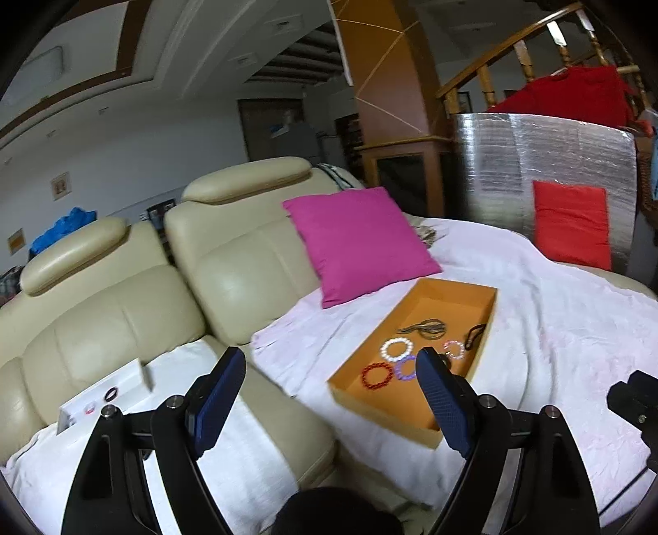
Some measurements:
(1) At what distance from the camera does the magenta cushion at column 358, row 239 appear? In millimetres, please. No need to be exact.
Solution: 716 millimetres
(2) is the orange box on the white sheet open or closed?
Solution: open at the top
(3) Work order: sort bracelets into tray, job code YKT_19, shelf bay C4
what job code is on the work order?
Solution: The job code is YKT_19.
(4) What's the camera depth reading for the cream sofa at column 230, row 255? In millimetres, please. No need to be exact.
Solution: 697 millimetres
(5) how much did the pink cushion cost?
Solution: can't tell from the photo
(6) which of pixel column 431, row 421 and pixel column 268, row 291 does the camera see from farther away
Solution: Pixel column 268, row 291
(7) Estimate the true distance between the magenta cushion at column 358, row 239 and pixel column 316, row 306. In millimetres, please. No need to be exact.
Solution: 226 millimetres
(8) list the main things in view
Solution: A cream sofa, a pink cushion, a red cushion, white sheets, an orange box with bracelets in it, a white box, a wooden stair railing and two black gripper arms.
